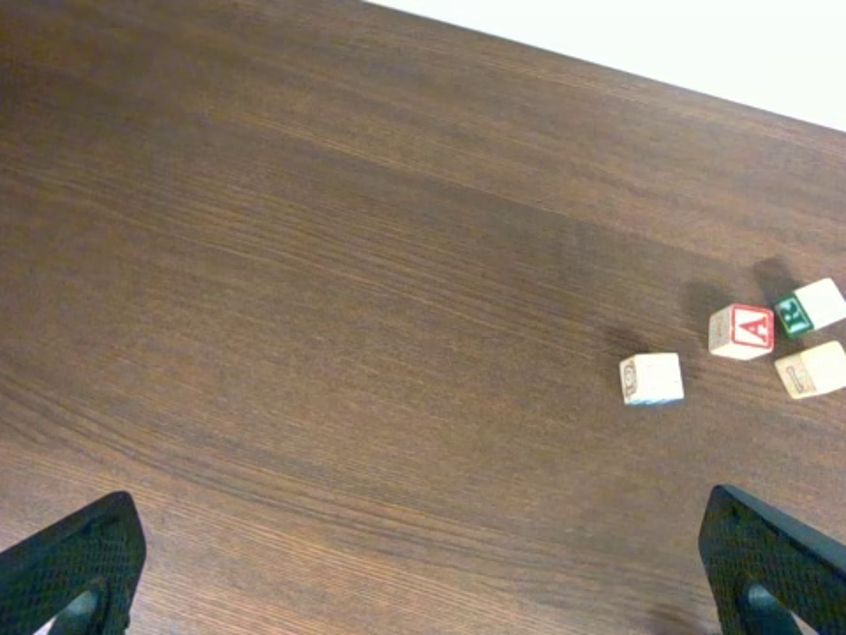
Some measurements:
> gap between jaw tips and the block at (815, 371)? Use centimeters.
Close to 39.6 centimetres.
